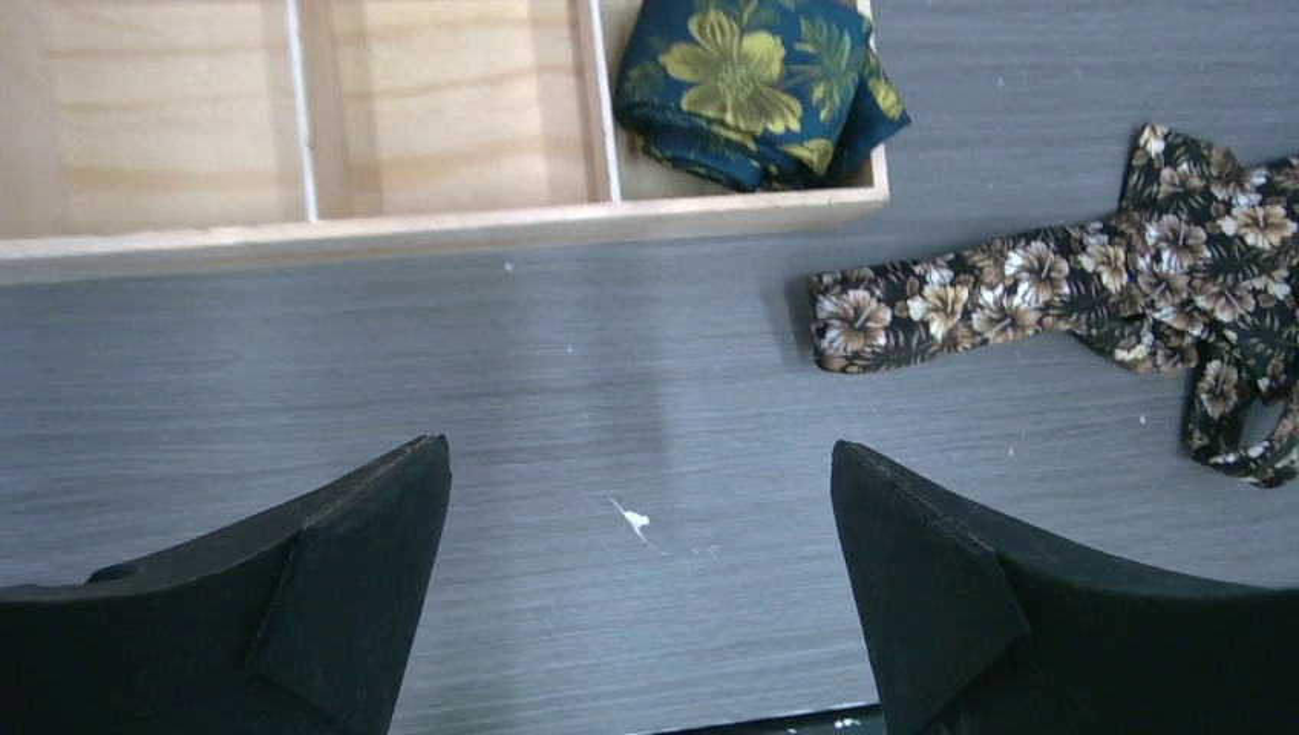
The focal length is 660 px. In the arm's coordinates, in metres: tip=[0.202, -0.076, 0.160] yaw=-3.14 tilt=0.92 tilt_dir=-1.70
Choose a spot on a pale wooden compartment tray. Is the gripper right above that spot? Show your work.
Pale wooden compartment tray: pixel (241, 133)
Spot straight below the gripper: (588, 422)
Gap right in the picture ≈ -0.146 m
Gap up in the picture ≈ 0.121 m
Picture right, in the arm's axes = (cos(yaw), sin(yaw)) = (cos(-3.14), sin(-3.14)) = (-1.000, -0.002)
Picture up, in the arm's axes = (-sin(yaw), cos(yaw)) = (0.002, -1.000)
Move = gap right × picture right + gap up × picture up = -0.146 × (-1.000, -0.002) + 0.121 × (0.002, -1.000) = (0.146, -0.121) m
Target = tip + move = (0.202, -0.076) + (0.146, -0.121) = (0.348, -0.197) m
Length of the move = √(0.146² + (-0.121)²) = 0.190 m
Lined up (within 0.02 m)? 0.190 ≥ 0.02, so no
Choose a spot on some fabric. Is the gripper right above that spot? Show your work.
Fabric: pixel (755, 98)
Spot straight below the gripper: (588, 422)
Gap right in the picture ≈ 0.054 m
Gap up in the picture ≈ 0.118 m
Picture right, in the arm's axes = (cos(yaw), sin(yaw)) = (cos(-3.14), sin(-3.14)) = (-1.000, -0.002)
Picture up, in the arm's axes = (-sin(yaw), cos(yaw)) = (0.002, -1.000)
Move = gap right × picture right + gap up × picture up = 0.054 × (-1.000, -0.002) + 0.118 × (0.002, -1.000) = (-0.054, -0.118) m
Target = tip + move = (0.202, -0.076) + (-0.054, -0.118) = (0.148, -0.194) m
Length of the move = √((-0.054)² + (-0.118)²) = 0.130 m
Lined up (within 0.02 m)? 0.130 ≥ 0.02, so no
